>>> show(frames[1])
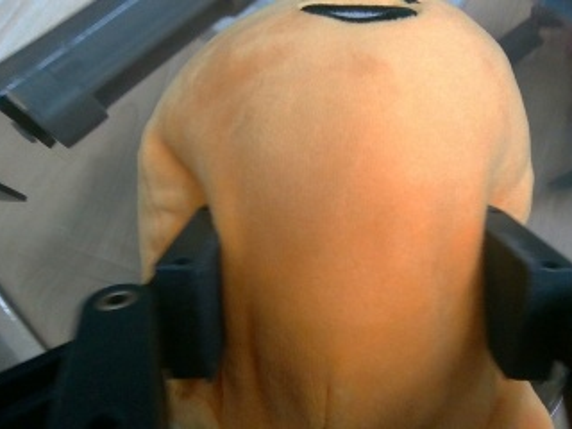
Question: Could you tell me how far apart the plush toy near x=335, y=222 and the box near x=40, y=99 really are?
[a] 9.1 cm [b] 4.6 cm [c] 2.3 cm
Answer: a

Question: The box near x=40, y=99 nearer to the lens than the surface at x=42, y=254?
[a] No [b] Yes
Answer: b

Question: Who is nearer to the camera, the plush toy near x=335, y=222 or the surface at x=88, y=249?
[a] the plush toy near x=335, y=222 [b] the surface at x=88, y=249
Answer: a

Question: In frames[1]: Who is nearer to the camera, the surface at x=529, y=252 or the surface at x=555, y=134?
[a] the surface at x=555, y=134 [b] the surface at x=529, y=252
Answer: b

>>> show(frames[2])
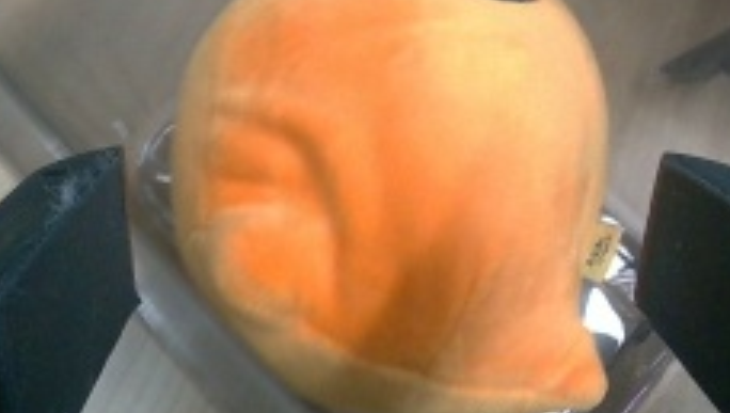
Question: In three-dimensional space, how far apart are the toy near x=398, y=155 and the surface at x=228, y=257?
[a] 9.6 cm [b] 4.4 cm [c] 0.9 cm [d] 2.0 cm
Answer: b

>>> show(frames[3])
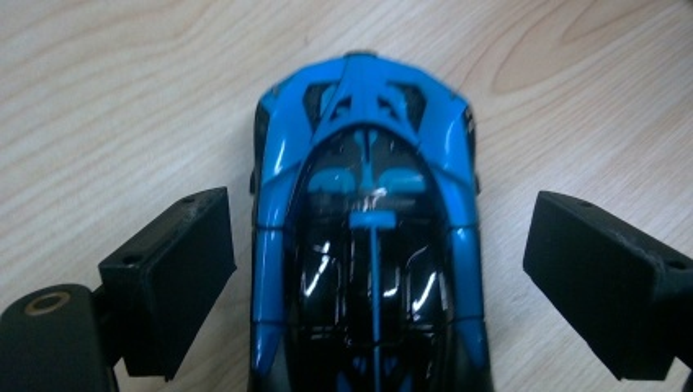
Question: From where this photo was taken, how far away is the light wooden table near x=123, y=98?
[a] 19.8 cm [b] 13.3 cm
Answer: b

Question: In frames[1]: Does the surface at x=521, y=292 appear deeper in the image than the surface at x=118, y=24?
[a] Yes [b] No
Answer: b

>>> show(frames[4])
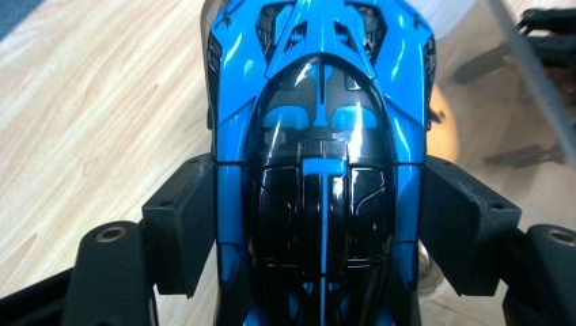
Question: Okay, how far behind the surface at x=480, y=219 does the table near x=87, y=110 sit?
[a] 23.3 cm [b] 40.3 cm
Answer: a

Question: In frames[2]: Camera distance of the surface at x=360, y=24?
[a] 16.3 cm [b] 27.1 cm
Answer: a

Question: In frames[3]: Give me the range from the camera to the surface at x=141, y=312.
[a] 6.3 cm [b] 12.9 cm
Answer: a

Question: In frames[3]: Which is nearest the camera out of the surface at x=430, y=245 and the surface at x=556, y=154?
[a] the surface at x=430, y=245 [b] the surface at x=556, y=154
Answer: a

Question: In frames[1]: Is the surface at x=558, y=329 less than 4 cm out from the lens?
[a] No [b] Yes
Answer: a

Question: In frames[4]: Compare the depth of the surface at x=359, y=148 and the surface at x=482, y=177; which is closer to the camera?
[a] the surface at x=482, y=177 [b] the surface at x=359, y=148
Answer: b

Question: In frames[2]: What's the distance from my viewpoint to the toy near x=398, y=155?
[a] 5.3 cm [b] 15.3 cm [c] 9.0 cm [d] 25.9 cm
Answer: b

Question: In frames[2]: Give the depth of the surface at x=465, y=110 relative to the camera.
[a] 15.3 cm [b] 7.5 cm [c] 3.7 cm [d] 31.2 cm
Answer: a

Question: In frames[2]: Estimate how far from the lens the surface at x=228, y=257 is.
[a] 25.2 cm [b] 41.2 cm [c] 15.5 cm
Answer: c

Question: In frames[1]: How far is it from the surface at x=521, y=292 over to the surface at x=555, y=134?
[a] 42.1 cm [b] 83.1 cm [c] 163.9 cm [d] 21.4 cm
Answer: d

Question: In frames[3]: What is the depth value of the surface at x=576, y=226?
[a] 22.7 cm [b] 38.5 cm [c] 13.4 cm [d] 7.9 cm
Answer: d

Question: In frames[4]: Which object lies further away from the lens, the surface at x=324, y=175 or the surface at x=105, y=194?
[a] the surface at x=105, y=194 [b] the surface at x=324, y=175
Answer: a

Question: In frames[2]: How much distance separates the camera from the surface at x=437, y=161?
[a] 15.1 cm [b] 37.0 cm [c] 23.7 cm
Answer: a

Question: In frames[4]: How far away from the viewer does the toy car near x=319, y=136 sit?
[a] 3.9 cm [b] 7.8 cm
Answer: b

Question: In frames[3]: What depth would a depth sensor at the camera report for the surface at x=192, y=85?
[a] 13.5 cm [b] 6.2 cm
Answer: a

